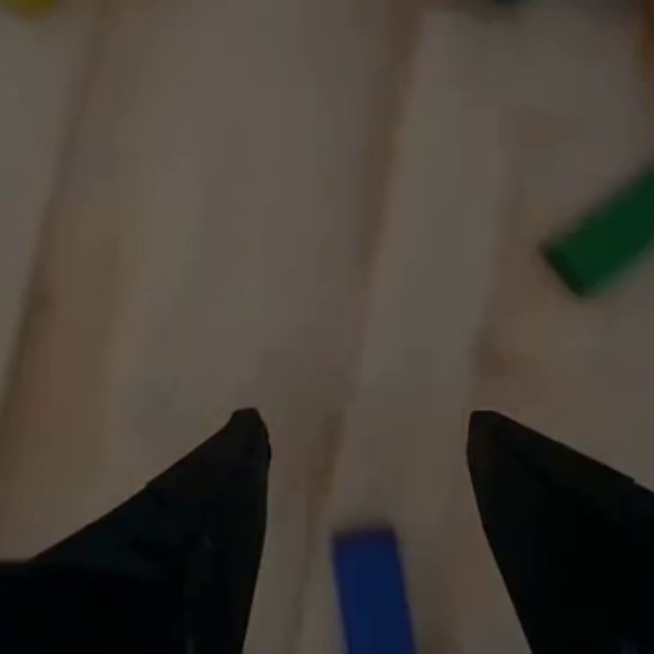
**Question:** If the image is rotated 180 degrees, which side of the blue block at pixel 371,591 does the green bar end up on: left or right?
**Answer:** left

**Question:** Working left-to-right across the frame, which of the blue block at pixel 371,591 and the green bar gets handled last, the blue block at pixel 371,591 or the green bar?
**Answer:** the green bar

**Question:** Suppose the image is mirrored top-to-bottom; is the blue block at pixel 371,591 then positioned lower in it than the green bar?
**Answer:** no

